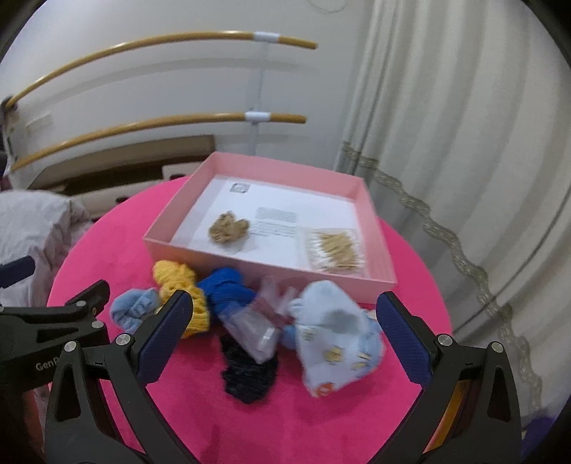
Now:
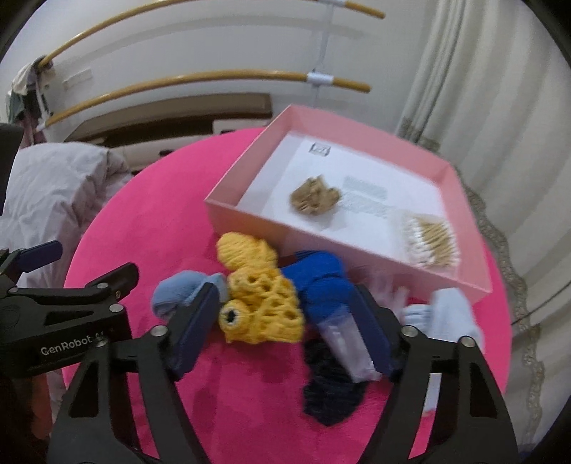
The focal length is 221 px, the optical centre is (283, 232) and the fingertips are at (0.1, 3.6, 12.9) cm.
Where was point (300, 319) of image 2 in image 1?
[206, 314]
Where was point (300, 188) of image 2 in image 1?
[216, 222]
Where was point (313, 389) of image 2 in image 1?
[229, 372]
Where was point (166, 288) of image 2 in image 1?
[119, 298]
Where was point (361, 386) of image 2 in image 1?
[269, 368]
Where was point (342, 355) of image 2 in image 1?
[241, 340]
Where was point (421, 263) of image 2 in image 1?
[322, 268]
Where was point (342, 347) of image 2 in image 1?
[239, 334]
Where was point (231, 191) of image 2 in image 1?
[164, 230]
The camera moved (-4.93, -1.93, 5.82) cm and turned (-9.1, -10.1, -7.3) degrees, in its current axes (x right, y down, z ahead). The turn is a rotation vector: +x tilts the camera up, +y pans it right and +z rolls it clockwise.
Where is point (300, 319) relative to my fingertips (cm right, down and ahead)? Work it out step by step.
In image 1: (206, 314)
Lens distortion: too large to triangulate
Depth ≈ 12.6 cm
Right of the camera ≈ 1.0 cm
Down from the camera ≈ 5.3 cm
From the fingertips = (right, down, depth) - fingertips = (1.0, 5.3, 12.6) - (0.1, 3.6, 12.9) = (0.9, 1.7, -0.3) cm
Would closing now pinch that exact spot? maybe
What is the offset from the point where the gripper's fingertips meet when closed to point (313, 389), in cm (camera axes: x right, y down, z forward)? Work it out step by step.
In image 1: (229, 372)
Lens distortion: too large to triangulate
Depth ≈ 11.9 cm
Right of the camera ≈ 2.0 cm
Down from the camera ≈ 10.4 cm
From the fingertips = (right, down, depth) - fingertips = (2.0, 10.4, 11.9) - (0.1, 3.6, 12.9) = (1.9, 6.8, -1.0) cm
Would closing now pinch that exact spot? no
